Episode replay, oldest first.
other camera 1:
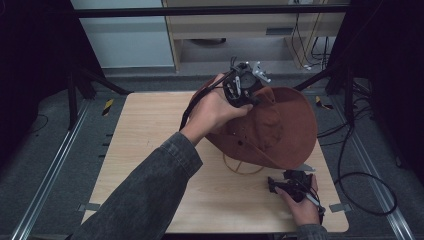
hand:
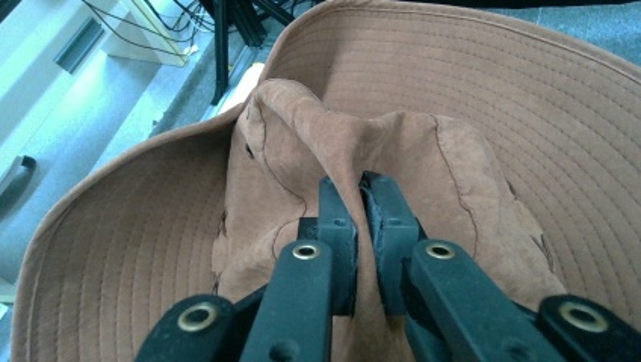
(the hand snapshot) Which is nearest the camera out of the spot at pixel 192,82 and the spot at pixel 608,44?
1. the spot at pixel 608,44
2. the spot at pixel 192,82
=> 1
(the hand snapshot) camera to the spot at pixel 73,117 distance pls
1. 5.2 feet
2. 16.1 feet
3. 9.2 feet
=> 1
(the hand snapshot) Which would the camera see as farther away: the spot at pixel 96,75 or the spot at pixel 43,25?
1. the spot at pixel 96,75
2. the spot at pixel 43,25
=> 1
